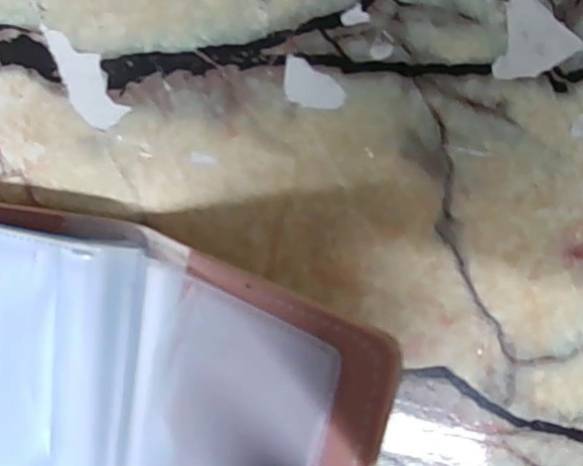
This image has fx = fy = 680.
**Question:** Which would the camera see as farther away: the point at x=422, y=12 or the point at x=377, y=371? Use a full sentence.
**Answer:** Of the point at x=422, y=12 and the point at x=377, y=371, the one with the larger depth is the point at x=422, y=12.

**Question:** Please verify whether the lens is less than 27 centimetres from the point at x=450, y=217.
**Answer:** Yep.

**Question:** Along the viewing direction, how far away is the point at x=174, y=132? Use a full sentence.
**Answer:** Measured from the camera, the point at x=174, y=132 is 16.3 centimetres away.

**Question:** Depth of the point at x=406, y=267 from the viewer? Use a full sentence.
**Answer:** The camera's distance to the point at x=406, y=267 comes out to 16.3 centimetres.

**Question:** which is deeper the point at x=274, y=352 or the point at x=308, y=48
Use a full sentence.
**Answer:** Given the point at x=274, y=352 and the point at x=308, y=48, the farther one from the lens is the point at x=308, y=48.

